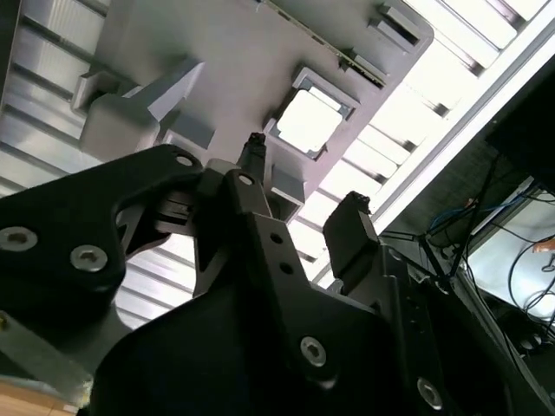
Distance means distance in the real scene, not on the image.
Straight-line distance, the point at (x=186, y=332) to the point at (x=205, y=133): 25 centimetres.
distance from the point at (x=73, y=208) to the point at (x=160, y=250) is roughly 33 centimetres
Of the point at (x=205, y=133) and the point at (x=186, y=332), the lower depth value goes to the point at (x=186, y=332).
